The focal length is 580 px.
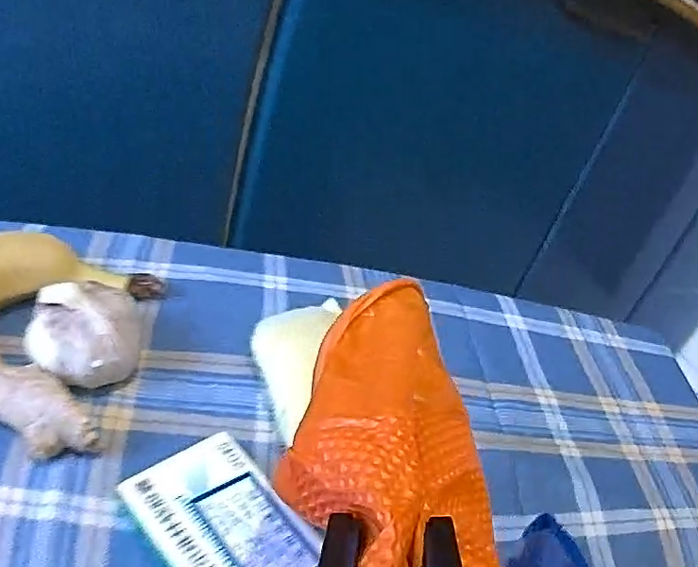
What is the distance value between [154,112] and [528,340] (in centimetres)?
35.8

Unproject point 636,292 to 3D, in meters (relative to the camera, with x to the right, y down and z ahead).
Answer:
(0.564, 0.003, 1.058)

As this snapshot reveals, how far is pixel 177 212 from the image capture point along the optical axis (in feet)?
1.804

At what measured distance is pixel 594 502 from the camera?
0.845 ft

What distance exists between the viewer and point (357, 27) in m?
0.500

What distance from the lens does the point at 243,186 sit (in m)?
0.567

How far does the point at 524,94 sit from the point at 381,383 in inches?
22.73

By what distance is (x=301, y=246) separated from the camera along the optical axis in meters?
0.645

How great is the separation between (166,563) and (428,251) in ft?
1.960

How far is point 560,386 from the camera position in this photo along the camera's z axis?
0.328 m

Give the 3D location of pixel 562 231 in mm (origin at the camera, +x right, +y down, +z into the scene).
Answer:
(312, -84, 823)

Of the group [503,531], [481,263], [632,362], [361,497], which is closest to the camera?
[361,497]

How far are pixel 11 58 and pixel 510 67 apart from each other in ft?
1.595

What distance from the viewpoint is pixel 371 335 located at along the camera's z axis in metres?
0.161

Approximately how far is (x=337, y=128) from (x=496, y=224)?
0.290 m

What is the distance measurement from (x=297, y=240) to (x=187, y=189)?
146 mm

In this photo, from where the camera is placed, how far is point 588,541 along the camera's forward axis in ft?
0.787

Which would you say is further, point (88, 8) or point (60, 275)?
point (88, 8)

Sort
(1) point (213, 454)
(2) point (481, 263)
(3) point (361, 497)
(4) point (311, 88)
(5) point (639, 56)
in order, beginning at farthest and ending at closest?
(2) point (481, 263), (5) point (639, 56), (4) point (311, 88), (1) point (213, 454), (3) point (361, 497)

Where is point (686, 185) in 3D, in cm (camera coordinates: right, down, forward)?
(57.3, -19.0, 88.3)

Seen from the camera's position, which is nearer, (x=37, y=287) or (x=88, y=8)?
(x=37, y=287)

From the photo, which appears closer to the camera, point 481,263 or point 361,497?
point 361,497

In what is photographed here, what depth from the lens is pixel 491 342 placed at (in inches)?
13.50
